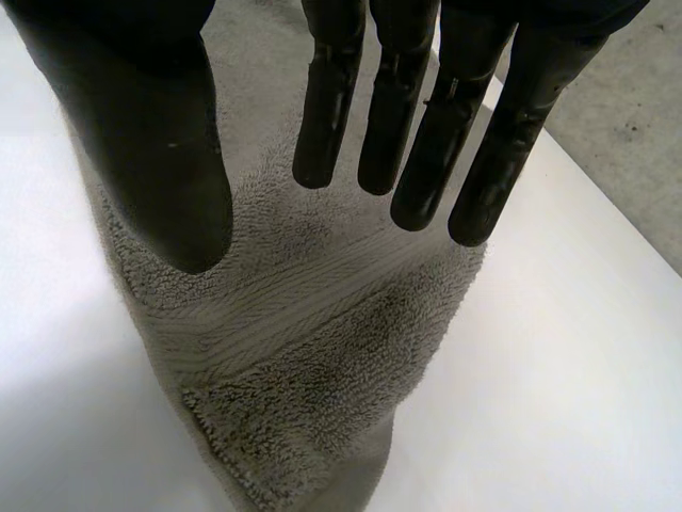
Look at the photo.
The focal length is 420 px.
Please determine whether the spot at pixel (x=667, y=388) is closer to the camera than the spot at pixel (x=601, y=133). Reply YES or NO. YES
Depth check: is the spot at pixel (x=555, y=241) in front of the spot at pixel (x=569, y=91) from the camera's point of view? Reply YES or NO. YES
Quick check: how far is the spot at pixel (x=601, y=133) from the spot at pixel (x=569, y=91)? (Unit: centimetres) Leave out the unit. 7.5
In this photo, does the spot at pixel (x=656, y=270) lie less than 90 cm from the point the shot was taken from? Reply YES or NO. YES
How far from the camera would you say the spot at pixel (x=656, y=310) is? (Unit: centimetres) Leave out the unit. 45.4
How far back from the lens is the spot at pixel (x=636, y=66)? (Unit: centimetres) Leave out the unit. 52.8
